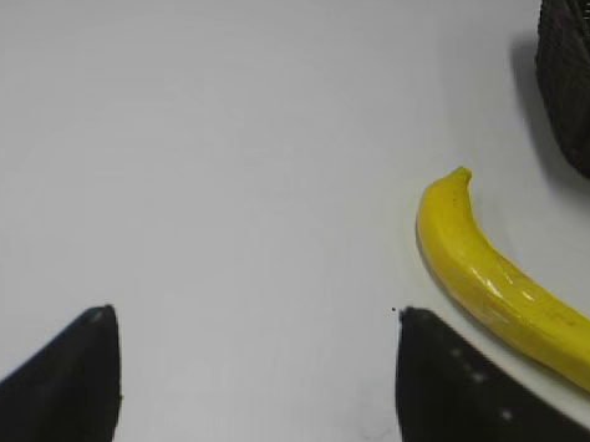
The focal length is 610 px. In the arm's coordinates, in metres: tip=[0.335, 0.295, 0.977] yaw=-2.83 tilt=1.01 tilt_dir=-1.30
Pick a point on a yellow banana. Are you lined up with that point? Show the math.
Yellow banana: at (519, 290)
Spot straight below the gripper: below the picture
Gap right in the picture ≈ 0.171 m
Gap up in the picture ≈ 0.127 m
Picture right, in the arm's axes = (cos(yaw), sin(yaw)) = (cos(-2.83), sin(-2.83)) = (-0.952, -0.307)
Picture up, in the arm's axes = (-sin(yaw), cos(yaw)) = (0.307, -0.952)
Move = gap right × picture right + gap up × picture up = 0.171 × (-0.952, -0.307) + 0.127 × (0.307, -0.952) = (-0.124, -0.173) m
Goal = tip + move = (0.335, 0.295) + (-0.124, -0.173) = (0.211, 0.122) m
Distance to move = √((-0.124)² + (-0.173)²) = 0.213 m
Lined up (within 0.02 m)? 0.213 ≥ 0.02, so no
